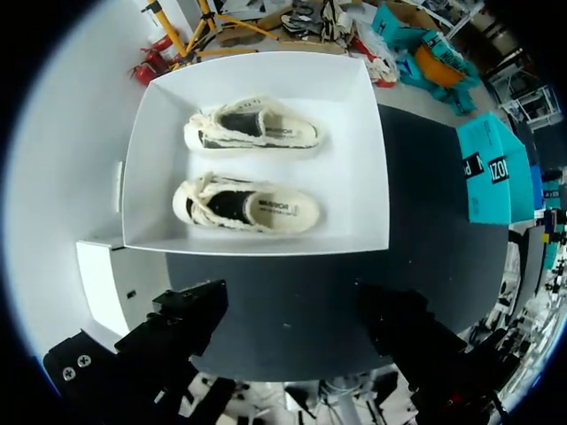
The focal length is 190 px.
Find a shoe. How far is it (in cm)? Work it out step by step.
Location: (211, 201)
Edges: (242, 230), (250, 182)
Size in pixels = √((250 − 242)² + (230 − 182)²) = 49 px
True size ≈ 7.5 cm
Depth = focal length × true size / size in pixels = 190 × 7.5 / 49 = 29.1 cm
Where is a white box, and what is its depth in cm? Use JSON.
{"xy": [328, 88], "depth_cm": 29.1}
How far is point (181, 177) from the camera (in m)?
0.34
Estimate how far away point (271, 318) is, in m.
0.35
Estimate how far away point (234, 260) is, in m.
0.35
